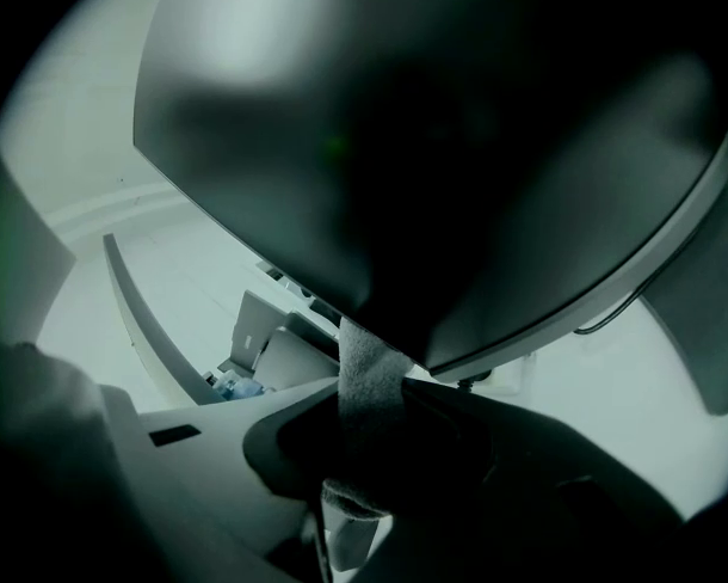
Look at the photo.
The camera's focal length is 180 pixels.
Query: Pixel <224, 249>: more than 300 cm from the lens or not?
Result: no
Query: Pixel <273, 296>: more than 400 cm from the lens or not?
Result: no
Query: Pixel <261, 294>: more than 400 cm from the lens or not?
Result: no
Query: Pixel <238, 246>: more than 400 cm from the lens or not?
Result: no
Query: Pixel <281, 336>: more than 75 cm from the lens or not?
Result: no
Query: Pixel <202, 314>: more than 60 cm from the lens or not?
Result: yes
